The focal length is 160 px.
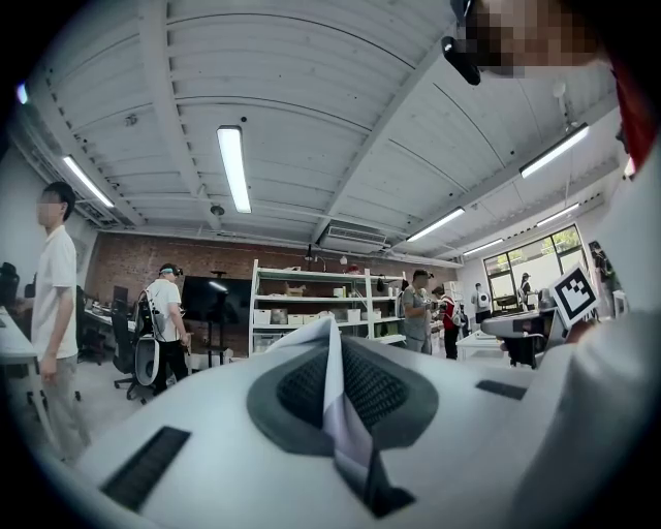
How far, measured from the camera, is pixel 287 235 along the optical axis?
3289 mm

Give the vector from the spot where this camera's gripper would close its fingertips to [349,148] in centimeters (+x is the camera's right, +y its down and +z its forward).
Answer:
(13.8, -130.1, 136.8)

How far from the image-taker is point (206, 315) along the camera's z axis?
188.5 cm

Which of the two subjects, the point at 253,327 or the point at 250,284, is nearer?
the point at 253,327

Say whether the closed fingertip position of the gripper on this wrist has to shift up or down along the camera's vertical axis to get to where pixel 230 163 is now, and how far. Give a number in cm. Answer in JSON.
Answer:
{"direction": "up", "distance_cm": 95.8}

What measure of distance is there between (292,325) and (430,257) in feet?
14.725

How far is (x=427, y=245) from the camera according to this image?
13.310ft

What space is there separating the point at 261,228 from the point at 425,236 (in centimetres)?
377.2

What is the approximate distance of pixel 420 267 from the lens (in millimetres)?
4479

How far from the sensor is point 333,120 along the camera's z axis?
1.151 meters

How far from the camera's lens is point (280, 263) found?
2980mm

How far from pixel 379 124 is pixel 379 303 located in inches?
128.28

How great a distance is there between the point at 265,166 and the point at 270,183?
0.281 meters

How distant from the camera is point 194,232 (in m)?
2.415

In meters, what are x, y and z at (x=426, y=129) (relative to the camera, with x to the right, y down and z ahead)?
(0.927, -1.368, 1.178)

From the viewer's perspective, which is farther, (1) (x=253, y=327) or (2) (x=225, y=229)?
(2) (x=225, y=229)

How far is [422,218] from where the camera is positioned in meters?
2.813

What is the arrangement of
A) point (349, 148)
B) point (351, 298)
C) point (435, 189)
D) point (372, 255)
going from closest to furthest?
point (349, 148) → point (435, 189) → point (351, 298) → point (372, 255)

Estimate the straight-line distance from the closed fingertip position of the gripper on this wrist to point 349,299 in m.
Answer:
2.608

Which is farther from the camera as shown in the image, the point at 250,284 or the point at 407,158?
the point at 250,284

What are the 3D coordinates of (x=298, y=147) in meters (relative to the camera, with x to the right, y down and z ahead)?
(-0.402, -1.242, 1.433)

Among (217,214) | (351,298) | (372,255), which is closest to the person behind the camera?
(217,214)

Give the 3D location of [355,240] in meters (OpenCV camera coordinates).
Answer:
(0.381, -0.422, 2.984)

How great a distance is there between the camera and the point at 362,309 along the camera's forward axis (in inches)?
128.82

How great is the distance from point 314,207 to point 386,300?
7.837ft

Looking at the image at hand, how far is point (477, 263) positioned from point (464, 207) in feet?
12.828

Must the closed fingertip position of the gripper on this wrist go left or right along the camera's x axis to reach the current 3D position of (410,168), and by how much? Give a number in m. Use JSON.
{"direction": "right", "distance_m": 0.948}
